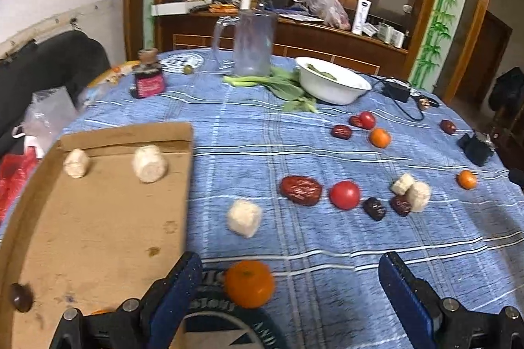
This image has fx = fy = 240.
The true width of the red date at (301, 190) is three centimetres.
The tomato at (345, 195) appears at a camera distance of twenty-four centimetres.
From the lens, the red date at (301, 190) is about twenty-four centimetres away.
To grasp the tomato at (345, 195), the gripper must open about three centimetres.
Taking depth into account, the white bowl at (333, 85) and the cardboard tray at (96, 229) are thirty-nine centimetres apart.
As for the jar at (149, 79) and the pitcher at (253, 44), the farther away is the pitcher.
